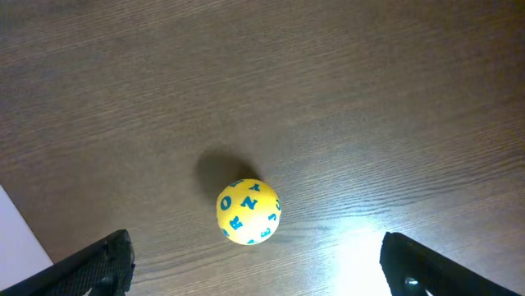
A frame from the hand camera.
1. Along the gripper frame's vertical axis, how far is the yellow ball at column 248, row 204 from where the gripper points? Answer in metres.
0.080 metres down.
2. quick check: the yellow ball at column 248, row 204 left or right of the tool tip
Left.
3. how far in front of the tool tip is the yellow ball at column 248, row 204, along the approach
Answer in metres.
0.131 metres.
